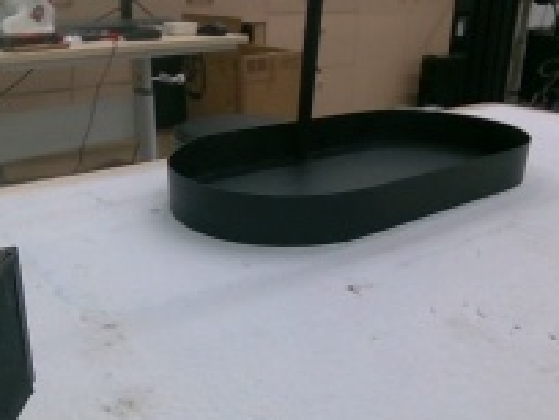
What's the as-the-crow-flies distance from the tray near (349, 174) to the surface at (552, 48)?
Just about 374.1 cm.
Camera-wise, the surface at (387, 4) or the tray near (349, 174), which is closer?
Closer: the tray near (349, 174)
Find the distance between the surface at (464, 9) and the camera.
That's 379.3 cm.
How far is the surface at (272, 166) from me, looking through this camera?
The depth is 47.7 cm.
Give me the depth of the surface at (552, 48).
Somewhere near 371.9 cm.
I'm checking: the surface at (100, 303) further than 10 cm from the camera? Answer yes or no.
yes
